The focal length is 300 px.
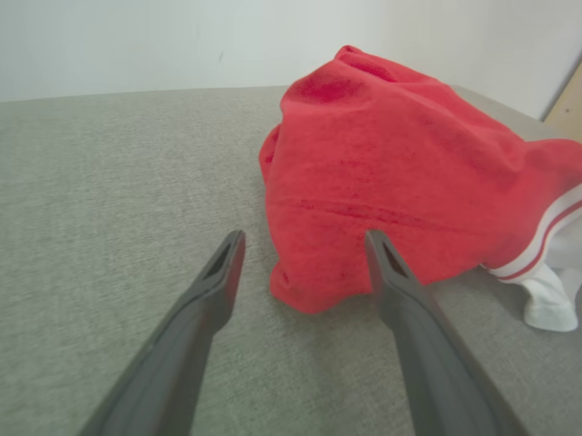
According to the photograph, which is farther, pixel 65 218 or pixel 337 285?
pixel 65 218

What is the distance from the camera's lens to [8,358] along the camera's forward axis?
109 millimetres

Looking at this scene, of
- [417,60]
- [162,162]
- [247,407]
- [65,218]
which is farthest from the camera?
[417,60]

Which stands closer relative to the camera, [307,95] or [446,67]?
[307,95]

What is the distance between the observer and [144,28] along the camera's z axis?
17.48 inches

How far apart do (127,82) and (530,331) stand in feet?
1.905

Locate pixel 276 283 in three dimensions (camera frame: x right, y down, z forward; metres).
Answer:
(-0.007, 0.031, 0.135)

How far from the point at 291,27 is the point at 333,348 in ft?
1.880

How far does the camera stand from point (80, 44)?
0.420m

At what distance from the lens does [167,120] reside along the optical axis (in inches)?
10.58

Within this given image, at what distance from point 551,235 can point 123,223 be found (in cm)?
24.8

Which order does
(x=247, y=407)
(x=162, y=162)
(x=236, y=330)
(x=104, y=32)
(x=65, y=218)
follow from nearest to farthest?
(x=247, y=407) → (x=236, y=330) → (x=65, y=218) → (x=162, y=162) → (x=104, y=32)

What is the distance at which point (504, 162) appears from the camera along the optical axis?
5.84 inches

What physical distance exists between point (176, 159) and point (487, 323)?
0.228 m

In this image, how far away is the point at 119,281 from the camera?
0.139 meters

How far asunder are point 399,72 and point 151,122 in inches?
8.14

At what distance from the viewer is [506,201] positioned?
0.493 feet

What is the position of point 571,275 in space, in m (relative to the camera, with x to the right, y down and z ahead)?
(0.179, 0.037, 0.171)

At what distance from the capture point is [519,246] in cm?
15.3

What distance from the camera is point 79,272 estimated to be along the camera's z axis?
0.459 ft

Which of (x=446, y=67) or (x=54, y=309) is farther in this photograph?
(x=446, y=67)

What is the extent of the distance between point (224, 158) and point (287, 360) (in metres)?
0.157

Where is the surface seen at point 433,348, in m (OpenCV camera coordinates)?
(0.032, 0.029, 0.062)
